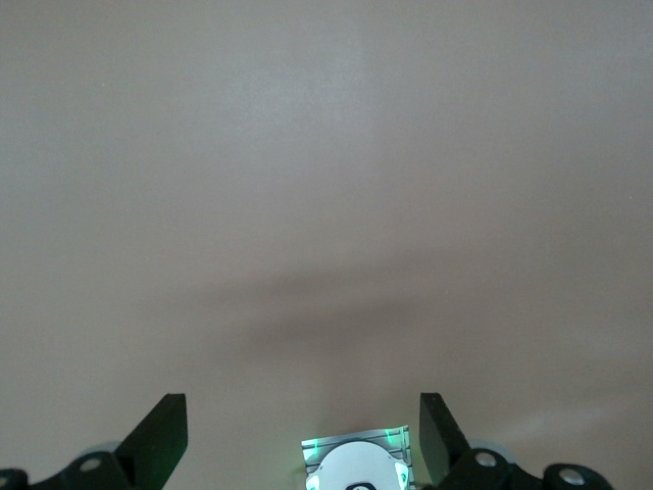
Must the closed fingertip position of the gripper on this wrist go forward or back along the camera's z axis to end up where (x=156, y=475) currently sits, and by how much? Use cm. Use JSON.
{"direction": "back", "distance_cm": 3.9}

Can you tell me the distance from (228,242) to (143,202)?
141 mm

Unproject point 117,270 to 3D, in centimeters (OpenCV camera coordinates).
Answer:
(-33.8, 3.3, 62.6)

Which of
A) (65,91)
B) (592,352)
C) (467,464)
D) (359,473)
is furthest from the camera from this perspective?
(592,352)

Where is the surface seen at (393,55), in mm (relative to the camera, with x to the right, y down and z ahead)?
(94, -286, 580)

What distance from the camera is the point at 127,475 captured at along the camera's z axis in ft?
0.351

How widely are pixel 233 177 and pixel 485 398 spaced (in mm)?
586

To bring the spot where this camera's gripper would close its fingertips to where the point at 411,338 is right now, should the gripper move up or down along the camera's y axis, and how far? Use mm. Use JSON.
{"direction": "down", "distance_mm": 91}

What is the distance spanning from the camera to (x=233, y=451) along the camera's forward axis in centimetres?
71.0

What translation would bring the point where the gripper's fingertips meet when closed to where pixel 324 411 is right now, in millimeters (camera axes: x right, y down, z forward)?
(2, 227, 539)

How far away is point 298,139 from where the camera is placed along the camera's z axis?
0.599 m

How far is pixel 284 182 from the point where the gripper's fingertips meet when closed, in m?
0.481

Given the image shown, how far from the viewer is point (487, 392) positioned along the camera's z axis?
2.338 ft

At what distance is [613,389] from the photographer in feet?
2.383

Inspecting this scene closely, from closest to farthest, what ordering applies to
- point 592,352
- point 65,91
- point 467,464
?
point 467,464
point 65,91
point 592,352

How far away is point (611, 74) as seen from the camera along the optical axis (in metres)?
0.604

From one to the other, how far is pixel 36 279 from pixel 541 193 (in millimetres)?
821

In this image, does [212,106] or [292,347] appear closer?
[212,106]

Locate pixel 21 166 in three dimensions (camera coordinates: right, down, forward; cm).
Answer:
(-45.9, -12.3, 58.5)

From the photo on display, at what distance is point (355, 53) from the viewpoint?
577 millimetres

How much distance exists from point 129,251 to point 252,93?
0.312 m

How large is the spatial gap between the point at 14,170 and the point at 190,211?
262 mm

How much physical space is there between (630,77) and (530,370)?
0.505 m

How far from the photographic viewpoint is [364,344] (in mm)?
678

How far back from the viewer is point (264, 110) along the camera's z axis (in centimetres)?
58.7

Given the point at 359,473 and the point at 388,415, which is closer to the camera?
the point at 359,473

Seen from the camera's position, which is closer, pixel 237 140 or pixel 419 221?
pixel 237 140
